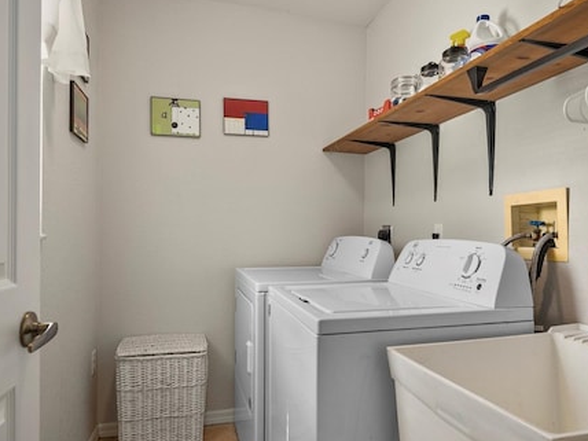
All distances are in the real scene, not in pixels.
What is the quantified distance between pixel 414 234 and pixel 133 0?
6.91 ft

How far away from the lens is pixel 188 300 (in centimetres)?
263

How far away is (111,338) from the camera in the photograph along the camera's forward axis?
253 cm

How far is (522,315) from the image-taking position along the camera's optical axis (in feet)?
4.01

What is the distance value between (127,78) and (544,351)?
8.19ft

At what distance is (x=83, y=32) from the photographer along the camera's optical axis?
1558 millimetres

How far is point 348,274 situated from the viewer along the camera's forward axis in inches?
86.5

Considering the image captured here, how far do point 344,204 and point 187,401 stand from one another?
1.53 meters

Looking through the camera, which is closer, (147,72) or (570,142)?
(570,142)

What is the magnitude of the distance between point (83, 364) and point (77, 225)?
0.70m

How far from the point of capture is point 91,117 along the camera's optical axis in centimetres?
231

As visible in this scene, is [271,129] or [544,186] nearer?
[544,186]

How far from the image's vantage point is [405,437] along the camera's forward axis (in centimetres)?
100

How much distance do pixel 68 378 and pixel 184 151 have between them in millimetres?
1367

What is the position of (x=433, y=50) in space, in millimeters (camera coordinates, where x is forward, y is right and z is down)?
(2074, 692, -838)

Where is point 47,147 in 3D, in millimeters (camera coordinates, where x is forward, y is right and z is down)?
(1592, -874, -258)

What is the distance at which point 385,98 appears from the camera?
2598 mm

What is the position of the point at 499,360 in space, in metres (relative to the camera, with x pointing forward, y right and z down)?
(1.11, 0.56, 0.38)

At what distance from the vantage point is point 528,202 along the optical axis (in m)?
1.46

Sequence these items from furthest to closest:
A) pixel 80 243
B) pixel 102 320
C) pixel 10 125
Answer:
pixel 102 320, pixel 80 243, pixel 10 125

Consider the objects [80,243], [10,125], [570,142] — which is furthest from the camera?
[80,243]

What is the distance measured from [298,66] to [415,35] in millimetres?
830

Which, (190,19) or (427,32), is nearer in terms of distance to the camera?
(427,32)
